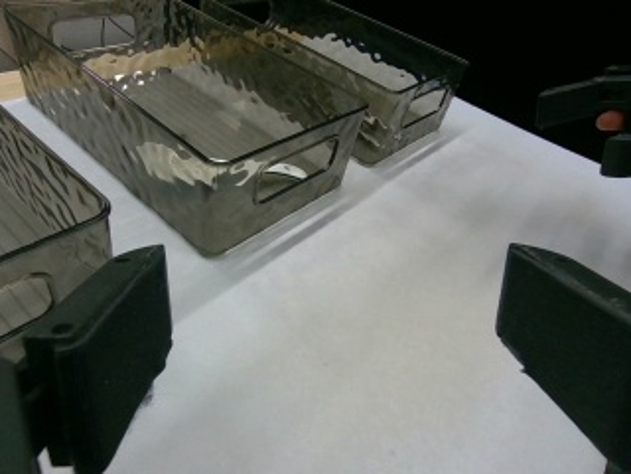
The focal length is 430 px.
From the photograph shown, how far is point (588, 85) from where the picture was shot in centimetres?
30.8

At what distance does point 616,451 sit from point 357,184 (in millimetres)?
325

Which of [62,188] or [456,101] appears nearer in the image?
[62,188]

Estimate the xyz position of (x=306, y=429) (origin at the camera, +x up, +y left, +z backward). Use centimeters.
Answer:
(-9.6, 0.5, -21.3)

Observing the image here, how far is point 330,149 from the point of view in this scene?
0.35m

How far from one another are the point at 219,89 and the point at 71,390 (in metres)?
0.41

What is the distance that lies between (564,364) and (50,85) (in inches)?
14.91

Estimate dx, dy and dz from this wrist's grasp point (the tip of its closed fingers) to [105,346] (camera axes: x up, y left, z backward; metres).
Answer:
(-0.011, 0.041, 0.044)

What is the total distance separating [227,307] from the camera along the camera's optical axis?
0.26 metres

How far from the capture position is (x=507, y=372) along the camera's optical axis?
10.44 inches

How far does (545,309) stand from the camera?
0.260ft

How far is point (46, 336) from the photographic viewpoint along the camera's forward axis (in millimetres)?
63

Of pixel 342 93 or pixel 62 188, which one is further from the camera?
pixel 342 93

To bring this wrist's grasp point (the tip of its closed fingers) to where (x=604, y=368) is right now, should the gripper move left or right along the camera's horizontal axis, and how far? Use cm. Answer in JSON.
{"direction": "right", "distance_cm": 3.9}

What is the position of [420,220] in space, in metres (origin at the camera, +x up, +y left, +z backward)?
(0.014, -0.088, -0.362)

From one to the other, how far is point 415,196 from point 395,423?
0.21 meters

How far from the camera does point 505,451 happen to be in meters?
0.23

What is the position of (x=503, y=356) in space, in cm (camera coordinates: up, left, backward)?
(-7.6, -11.9, -27.4)

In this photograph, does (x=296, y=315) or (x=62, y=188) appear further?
(x=296, y=315)

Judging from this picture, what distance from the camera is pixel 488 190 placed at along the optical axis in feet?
1.38

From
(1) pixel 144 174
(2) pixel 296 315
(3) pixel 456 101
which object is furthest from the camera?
(3) pixel 456 101

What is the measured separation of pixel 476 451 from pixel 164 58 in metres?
0.46

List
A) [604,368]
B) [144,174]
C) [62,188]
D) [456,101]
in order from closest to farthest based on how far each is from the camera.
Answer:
[604,368], [62,188], [144,174], [456,101]

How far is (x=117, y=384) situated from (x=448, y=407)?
20.9 cm

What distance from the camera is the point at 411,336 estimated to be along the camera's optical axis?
27.0 cm

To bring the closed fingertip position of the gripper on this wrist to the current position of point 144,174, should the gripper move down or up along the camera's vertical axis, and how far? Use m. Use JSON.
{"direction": "up", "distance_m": 0.050}

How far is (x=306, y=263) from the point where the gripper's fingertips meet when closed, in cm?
18.4
